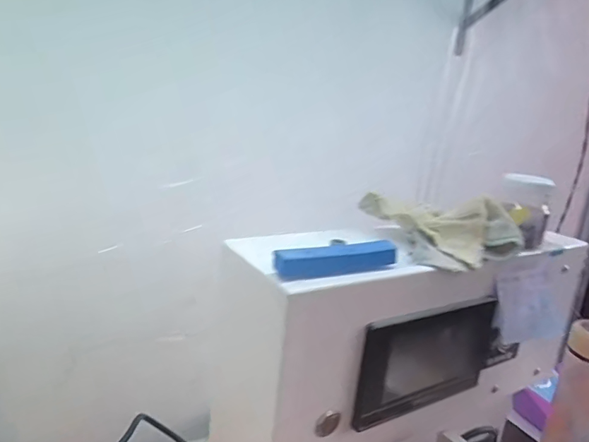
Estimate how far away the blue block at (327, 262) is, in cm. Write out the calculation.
Edge pixels: (274, 266), (396, 250)
Physical size ≈ 8.2 cm
Size in the image = sqrt((396 - 274)^2 + (266 - 250)^2) = 123 px
Focal length ≈ 460 px
Depth = focal length * physical size / size in the image = 460 * 8.2 / 123 = 30.7 cm
